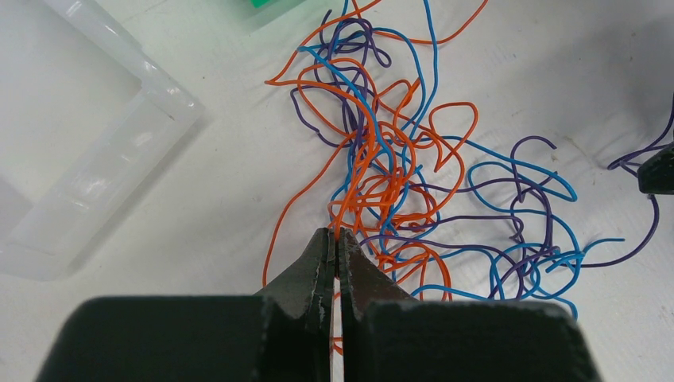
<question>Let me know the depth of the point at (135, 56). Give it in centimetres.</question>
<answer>16.2 cm</answer>
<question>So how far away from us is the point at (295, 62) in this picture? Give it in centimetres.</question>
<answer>22.1 cm</answer>
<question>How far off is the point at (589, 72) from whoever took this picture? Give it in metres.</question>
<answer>0.222 m</answer>
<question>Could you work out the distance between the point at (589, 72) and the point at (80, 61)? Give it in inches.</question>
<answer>13.0 in</answer>
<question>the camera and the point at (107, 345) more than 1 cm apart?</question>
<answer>Yes</answer>
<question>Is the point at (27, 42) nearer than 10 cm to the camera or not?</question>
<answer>No</answer>
